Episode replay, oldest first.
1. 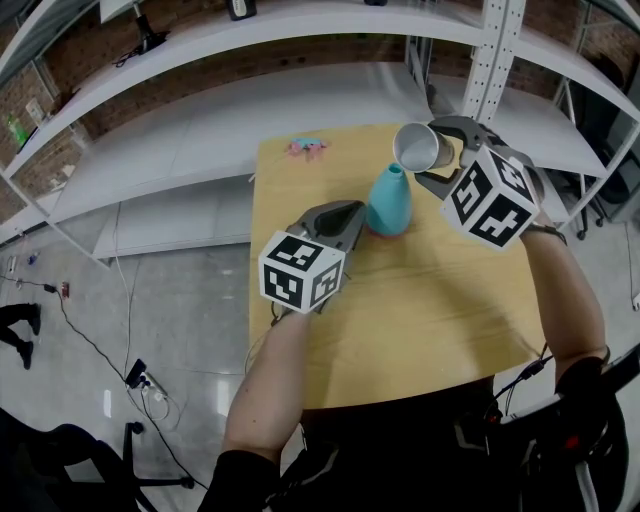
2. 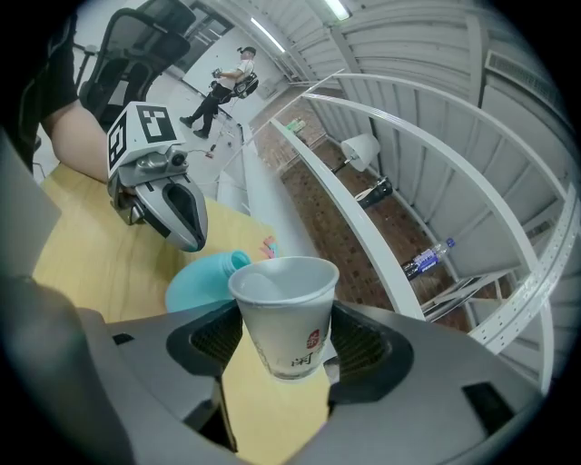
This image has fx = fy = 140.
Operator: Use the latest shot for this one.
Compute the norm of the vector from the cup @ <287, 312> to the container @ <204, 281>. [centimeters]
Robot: The cup @ <287, 312> and the container @ <204, 281> are 9.1 cm apart.
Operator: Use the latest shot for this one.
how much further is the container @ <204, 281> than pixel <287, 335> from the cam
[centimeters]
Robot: The additional distance from the camera to the container @ <204, 281>, beyond pixel <287, 335>, is 4.6 cm.
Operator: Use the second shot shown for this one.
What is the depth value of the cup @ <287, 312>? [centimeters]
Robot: Along the camera's viewing axis, the cup @ <287, 312> is 5.8 cm out.
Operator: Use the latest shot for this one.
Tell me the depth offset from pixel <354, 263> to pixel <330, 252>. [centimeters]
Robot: Pixel <330, 252> sits deeper in the scene than pixel <354, 263>, by 14.5 cm.
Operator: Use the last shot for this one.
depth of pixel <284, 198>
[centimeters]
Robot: The camera sees pixel <284, 198> at a depth of 133.6 cm.
